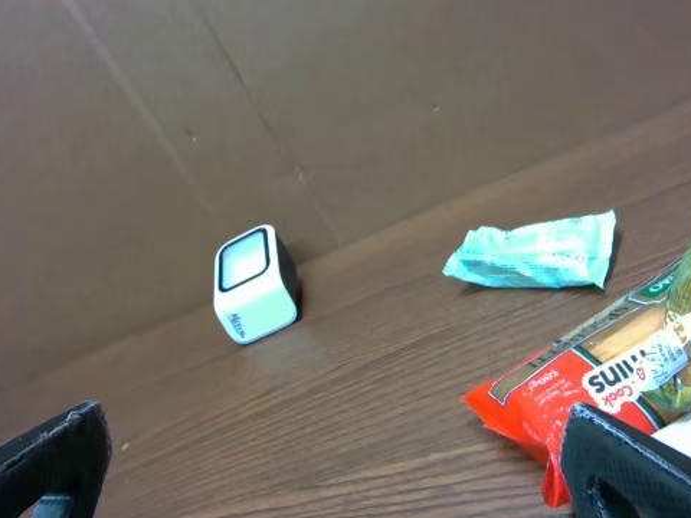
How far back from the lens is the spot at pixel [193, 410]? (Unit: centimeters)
About 49.1 cm.

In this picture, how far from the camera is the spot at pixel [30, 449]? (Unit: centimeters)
Its depth is about 7.0 cm.

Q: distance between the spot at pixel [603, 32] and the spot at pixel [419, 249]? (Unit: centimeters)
~31.5 cm

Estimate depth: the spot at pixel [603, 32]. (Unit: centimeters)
The spot at pixel [603, 32] sits about 51.9 cm away.

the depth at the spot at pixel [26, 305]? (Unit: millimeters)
That's 787 mm.

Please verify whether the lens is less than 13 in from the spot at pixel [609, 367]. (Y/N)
Y.

